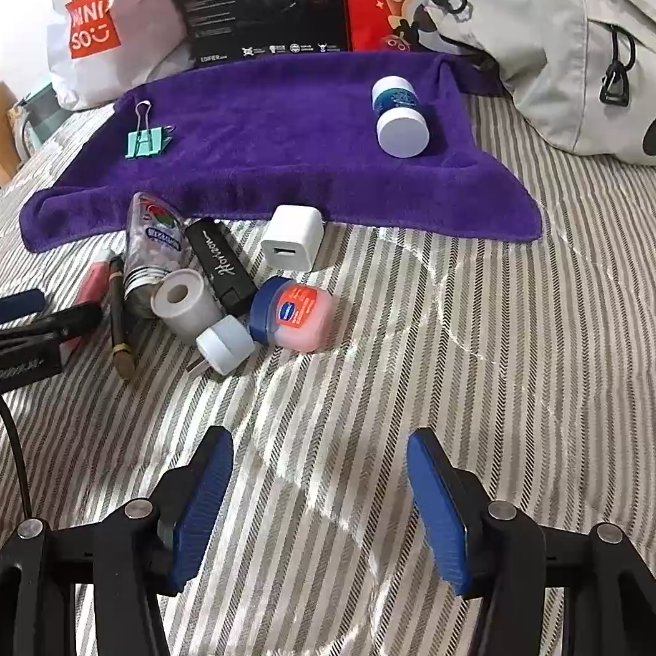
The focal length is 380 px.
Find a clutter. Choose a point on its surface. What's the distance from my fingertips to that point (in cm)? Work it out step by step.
Where the fingertips would meet: at (323, 442), depth: about 12.9 cm
Clutter: at (293, 234), depth: about 19.7 cm
Ahead = object depth - fingertip depth = 19.7 - 12.9 = 6.8 cm
Right of the fingertips: about -1.5 cm
Down from the fingertips: about -9.0 cm
Straight-line distance = sqrt(ahead^2 + right^2 + down^2) = sqrt(6.8^2 + (-1.5)^2 + (-9.0)^2) = 11.4 cm
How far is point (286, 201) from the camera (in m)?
0.22
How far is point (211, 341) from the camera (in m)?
0.17
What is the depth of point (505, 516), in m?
0.07
